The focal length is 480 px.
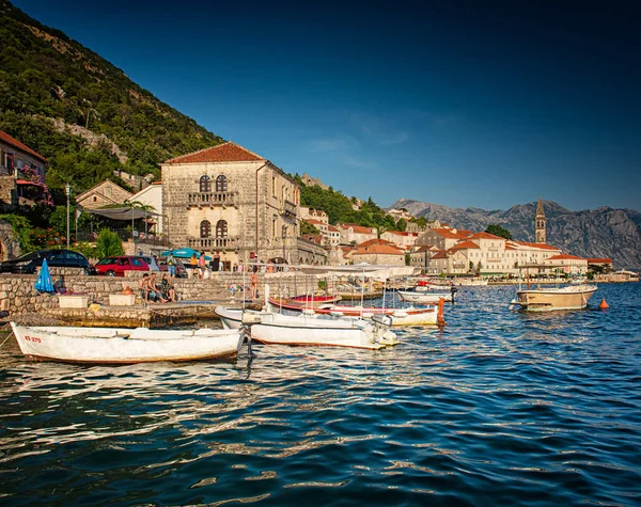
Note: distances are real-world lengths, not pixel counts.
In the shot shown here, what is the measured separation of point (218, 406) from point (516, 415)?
6.16 meters

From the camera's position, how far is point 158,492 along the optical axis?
243 inches

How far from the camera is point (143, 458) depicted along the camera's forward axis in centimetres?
729

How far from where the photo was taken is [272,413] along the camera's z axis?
9.73 metres

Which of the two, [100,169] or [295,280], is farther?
[100,169]

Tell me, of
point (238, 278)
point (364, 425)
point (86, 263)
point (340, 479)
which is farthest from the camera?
point (238, 278)

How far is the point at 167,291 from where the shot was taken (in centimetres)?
2602

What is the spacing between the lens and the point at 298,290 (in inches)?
1416

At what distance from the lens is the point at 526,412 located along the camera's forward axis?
1007 centimetres

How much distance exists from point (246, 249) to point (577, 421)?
3291 centimetres

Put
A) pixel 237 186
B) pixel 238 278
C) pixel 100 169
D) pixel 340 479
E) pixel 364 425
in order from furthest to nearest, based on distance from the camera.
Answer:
pixel 100 169 > pixel 237 186 > pixel 238 278 > pixel 364 425 > pixel 340 479

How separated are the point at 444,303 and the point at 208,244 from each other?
80.2 ft

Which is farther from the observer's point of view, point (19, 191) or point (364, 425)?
point (19, 191)

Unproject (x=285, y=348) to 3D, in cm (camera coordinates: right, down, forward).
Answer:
(-128, 349, 1770)

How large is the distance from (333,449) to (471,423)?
3.06 meters

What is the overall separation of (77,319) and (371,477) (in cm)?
1748

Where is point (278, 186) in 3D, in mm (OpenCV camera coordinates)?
(-3836, -6118, 43781)

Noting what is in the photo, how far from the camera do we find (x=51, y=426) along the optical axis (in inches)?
347

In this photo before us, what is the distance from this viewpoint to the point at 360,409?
1020 centimetres

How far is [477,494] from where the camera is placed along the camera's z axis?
6168 mm

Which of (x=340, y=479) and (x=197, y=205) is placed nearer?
(x=340, y=479)

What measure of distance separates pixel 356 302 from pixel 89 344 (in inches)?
1163

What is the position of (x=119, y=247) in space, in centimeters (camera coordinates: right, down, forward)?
(-1377, -44, 3294)
